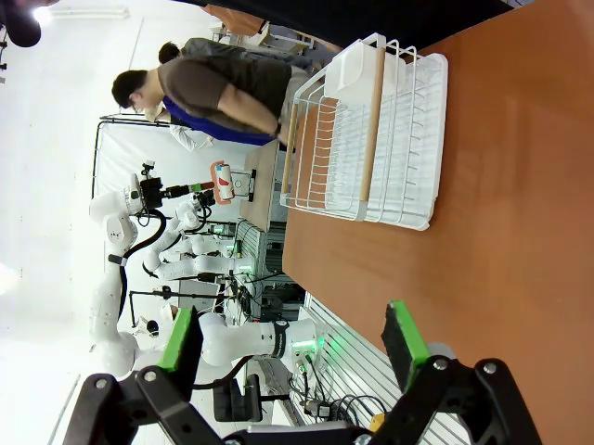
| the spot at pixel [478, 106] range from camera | 18 inches |
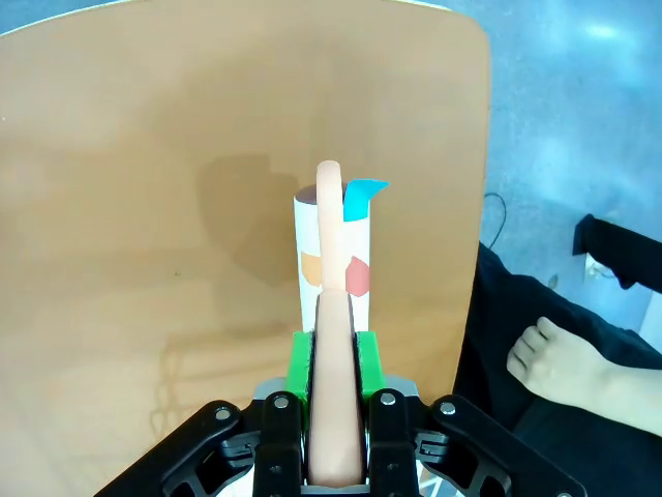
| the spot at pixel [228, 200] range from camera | 10 inches |
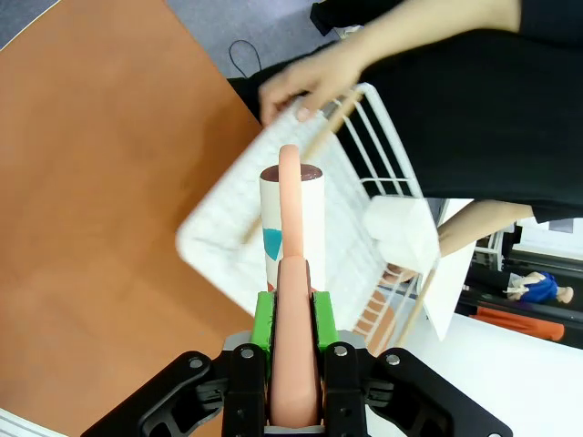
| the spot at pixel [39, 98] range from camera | 11 inches |
